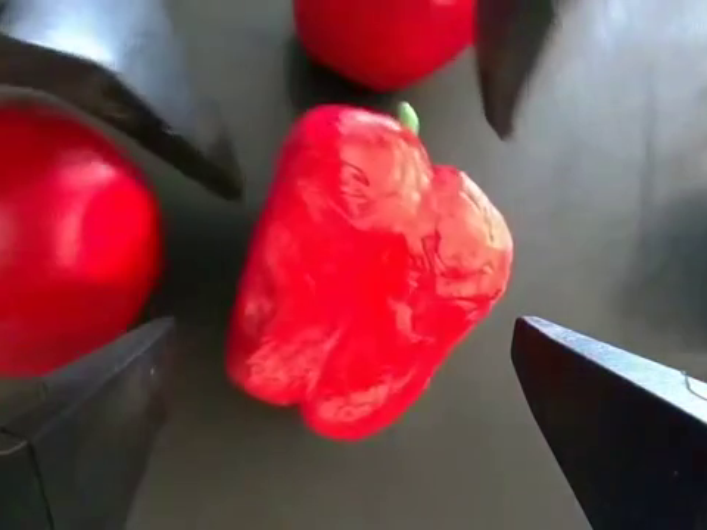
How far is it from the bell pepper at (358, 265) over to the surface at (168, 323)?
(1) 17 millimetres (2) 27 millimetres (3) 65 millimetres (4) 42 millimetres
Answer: (4)
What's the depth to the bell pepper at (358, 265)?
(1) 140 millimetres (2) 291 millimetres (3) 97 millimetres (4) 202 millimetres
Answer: (3)
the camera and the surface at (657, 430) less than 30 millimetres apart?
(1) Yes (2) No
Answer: (2)
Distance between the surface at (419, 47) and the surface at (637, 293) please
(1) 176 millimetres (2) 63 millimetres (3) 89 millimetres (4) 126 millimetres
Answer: (4)
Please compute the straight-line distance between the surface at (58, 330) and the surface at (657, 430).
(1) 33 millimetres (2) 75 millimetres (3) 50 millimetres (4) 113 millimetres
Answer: (4)
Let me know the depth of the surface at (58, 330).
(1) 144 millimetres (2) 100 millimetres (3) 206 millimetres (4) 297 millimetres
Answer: (2)
